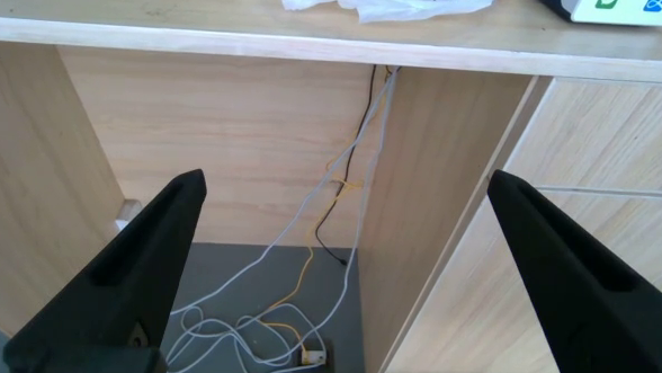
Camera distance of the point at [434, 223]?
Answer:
567 millimetres
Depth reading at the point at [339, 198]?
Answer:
1124 millimetres
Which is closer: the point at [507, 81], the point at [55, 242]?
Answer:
the point at [507, 81]
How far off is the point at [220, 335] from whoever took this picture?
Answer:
1084 millimetres
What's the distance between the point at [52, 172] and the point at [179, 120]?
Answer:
299 millimetres
